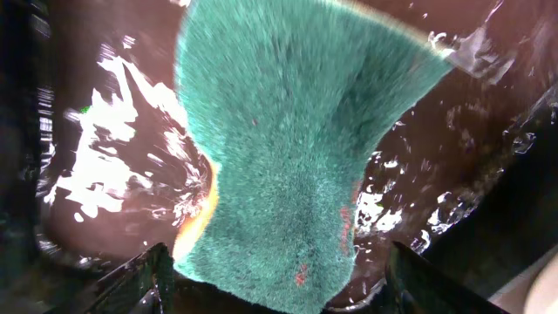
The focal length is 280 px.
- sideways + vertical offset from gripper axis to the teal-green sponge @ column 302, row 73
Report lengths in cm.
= 0.8 to the right and 5.6 up
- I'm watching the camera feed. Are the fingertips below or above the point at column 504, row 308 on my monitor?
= above
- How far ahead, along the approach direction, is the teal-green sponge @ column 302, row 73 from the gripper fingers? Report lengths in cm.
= 2.6
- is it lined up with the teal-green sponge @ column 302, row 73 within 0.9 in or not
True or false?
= false
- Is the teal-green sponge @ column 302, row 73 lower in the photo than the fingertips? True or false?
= false
